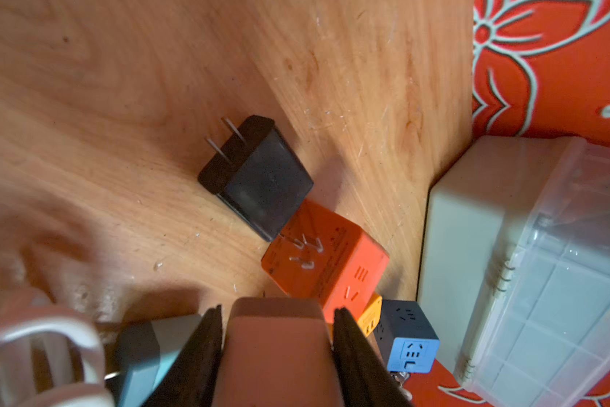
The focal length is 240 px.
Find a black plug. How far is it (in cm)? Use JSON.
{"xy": [257, 176], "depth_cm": 12.9}
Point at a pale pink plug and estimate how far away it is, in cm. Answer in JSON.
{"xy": [277, 347], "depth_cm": 7.6}
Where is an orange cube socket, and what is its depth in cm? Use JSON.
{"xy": [326, 262], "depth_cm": 15.4}
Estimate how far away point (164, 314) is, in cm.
14.8
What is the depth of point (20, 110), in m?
0.087
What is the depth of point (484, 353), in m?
0.380
